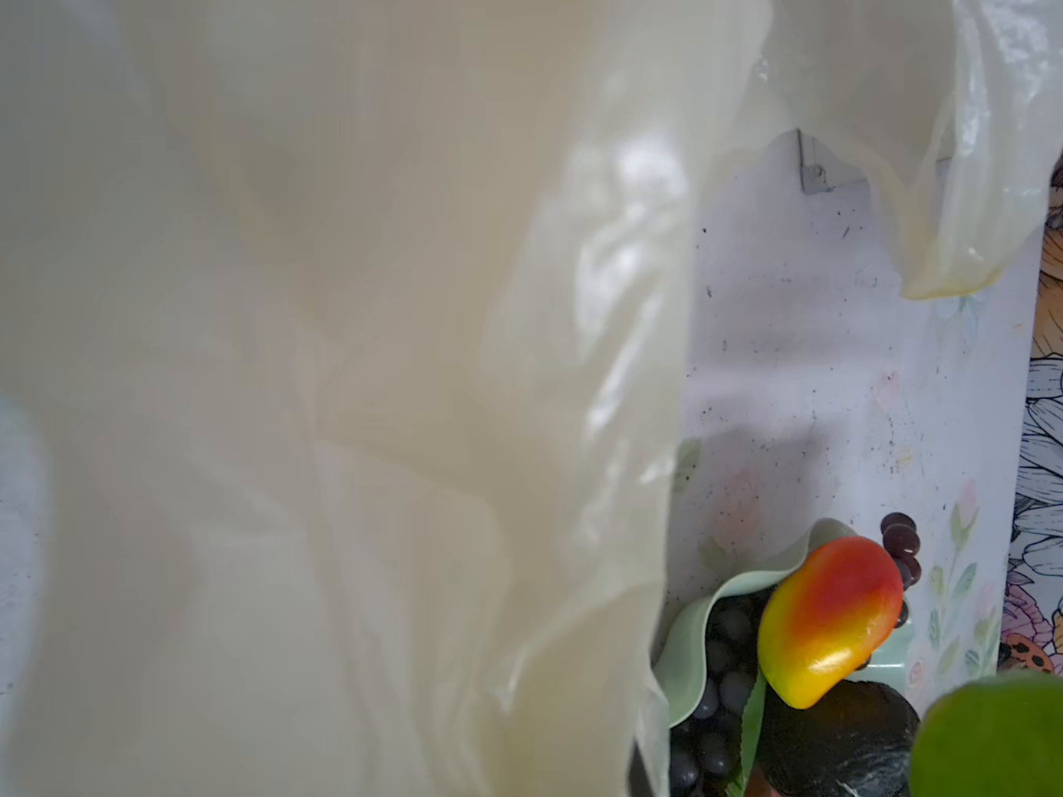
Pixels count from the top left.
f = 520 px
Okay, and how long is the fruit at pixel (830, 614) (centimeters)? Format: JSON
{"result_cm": 7.9}
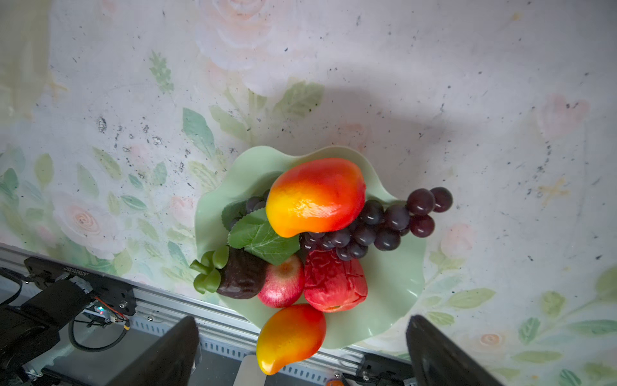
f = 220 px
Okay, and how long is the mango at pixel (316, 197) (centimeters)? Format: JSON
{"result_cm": 7.2}
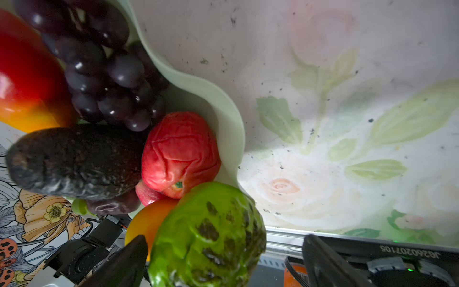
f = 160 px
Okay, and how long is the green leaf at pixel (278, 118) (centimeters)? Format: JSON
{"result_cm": 4.9}
